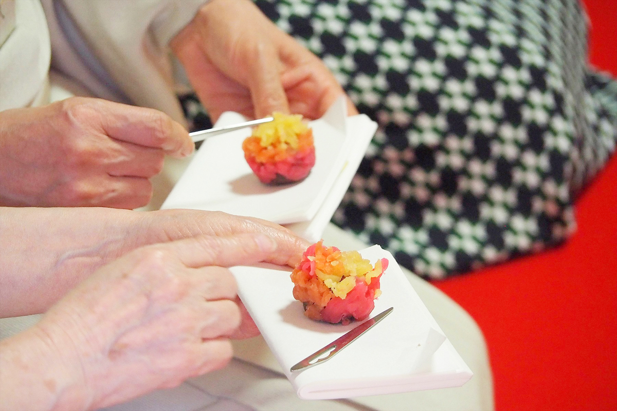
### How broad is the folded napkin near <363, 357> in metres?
0.078 meters.

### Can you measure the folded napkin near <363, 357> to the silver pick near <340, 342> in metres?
0.014 meters.

